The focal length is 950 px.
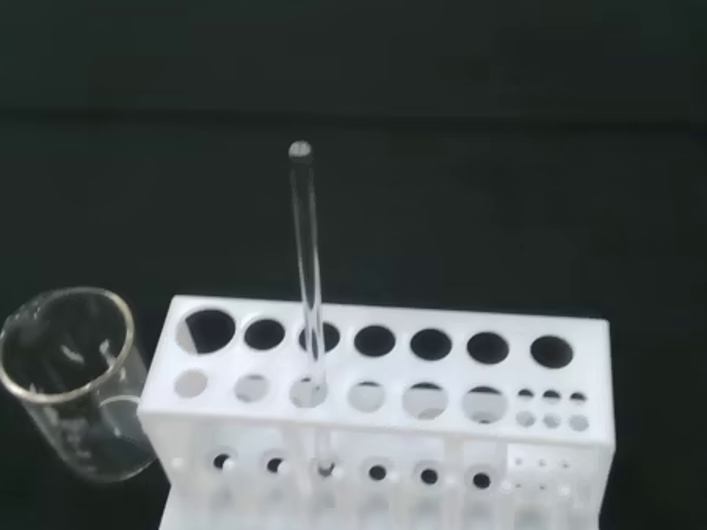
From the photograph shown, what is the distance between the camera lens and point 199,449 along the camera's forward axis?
0.536 meters

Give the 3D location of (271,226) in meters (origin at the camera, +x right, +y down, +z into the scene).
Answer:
(-0.056, -0.026, 0.656)

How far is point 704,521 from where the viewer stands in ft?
1.650

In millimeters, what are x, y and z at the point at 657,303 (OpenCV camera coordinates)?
(190, 24, 592)

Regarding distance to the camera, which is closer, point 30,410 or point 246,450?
point 30,410

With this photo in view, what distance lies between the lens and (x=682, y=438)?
53.4 centimetres

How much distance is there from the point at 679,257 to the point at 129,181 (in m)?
0.384

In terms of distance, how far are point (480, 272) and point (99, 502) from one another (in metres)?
0.266

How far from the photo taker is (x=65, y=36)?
806mm

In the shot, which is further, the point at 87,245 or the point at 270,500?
the point at 87,245

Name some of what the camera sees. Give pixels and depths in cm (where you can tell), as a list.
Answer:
- rack (389, 438)
- rod (306, 264): 39.5 cm

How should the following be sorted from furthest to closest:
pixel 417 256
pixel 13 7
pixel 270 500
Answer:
pixel 13 7, pixel 417 256, pixel 270 500

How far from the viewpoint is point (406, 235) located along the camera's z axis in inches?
25.29

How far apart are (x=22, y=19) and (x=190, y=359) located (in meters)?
0.469

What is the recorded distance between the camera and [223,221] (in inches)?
26.08

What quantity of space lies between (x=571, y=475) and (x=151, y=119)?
16.71 inches

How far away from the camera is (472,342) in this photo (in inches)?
19.11

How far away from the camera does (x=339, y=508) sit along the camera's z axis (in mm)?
488
